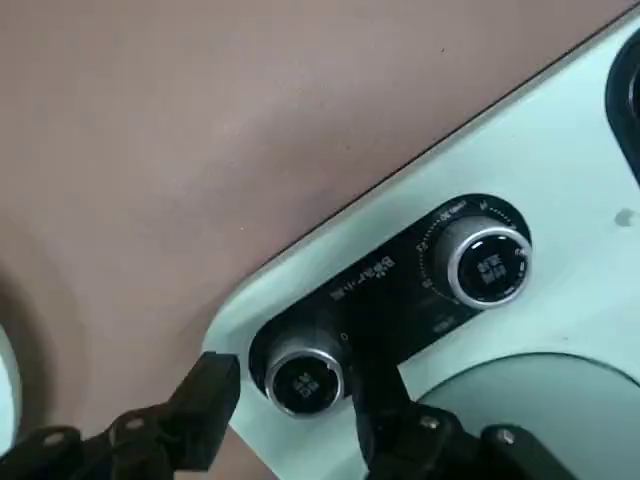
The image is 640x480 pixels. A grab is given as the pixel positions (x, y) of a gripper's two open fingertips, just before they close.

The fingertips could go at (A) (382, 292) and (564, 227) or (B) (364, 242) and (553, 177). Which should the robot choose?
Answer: A

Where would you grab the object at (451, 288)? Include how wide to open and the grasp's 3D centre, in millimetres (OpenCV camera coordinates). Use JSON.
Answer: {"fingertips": [[427, 315], [517, 200]], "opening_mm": 58, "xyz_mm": [60, 6, 156]}

